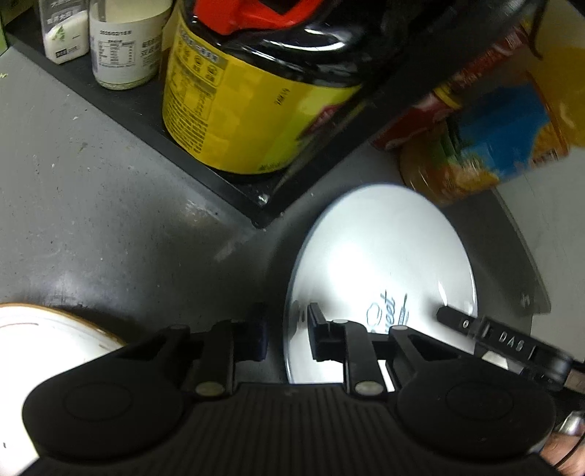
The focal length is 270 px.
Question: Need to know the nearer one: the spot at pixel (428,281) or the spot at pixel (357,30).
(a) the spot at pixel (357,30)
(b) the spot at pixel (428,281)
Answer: (a)

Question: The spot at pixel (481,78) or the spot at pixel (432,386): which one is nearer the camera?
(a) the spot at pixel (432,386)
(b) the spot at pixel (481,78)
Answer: (a)

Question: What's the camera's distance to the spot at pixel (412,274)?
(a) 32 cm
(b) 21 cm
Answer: (b)

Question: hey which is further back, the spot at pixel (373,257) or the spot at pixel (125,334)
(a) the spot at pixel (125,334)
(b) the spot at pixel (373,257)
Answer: (b)

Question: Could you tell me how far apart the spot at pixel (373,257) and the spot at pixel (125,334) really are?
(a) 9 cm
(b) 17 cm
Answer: (b)

